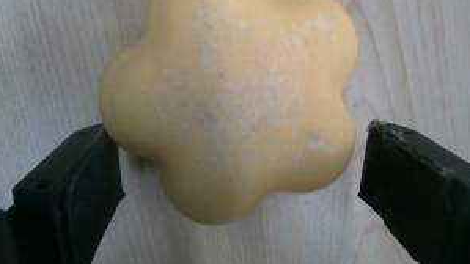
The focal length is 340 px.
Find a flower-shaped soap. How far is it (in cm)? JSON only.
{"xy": [222, 101], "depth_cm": 7.7}
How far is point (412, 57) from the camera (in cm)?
11.3
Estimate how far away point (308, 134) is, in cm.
8.0
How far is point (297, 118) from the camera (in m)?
0.079
